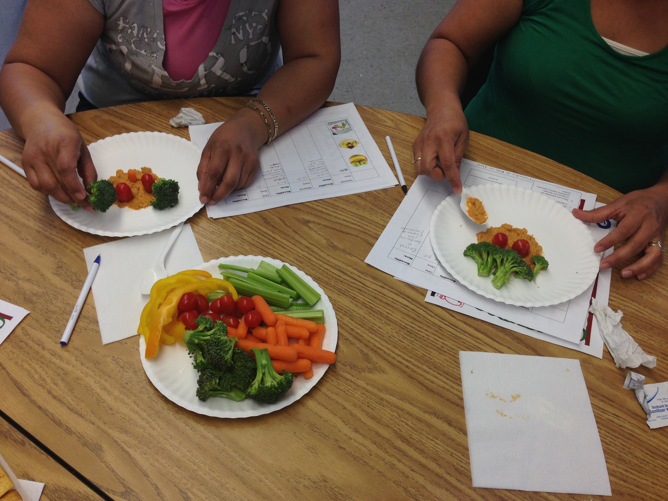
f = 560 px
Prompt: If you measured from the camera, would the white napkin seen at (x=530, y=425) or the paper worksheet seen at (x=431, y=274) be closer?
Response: The white napkin.

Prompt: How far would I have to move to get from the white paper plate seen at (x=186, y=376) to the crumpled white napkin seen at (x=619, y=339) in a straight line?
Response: 0.518 m.

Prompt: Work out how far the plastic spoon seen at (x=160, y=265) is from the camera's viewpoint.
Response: 0.700 m.

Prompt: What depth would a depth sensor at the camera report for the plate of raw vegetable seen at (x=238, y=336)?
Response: 0.632 m.

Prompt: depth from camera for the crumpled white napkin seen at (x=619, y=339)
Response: 0.679 m.

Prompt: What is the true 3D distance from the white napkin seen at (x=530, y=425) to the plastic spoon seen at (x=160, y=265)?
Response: 0.480 m.

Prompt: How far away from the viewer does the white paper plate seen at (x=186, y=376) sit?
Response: 0.618 m.

